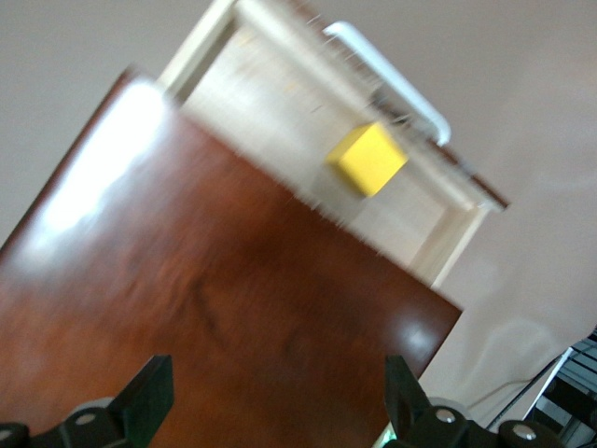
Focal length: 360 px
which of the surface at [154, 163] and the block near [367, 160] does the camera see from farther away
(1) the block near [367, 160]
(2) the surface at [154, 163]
1
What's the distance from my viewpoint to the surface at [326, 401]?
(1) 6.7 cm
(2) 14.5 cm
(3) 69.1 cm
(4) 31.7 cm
4
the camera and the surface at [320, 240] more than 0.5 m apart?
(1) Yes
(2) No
2
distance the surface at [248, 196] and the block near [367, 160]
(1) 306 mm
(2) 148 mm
2
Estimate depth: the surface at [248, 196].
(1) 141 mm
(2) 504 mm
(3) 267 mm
3
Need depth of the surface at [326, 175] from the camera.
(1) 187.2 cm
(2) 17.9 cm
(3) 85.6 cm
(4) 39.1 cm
4
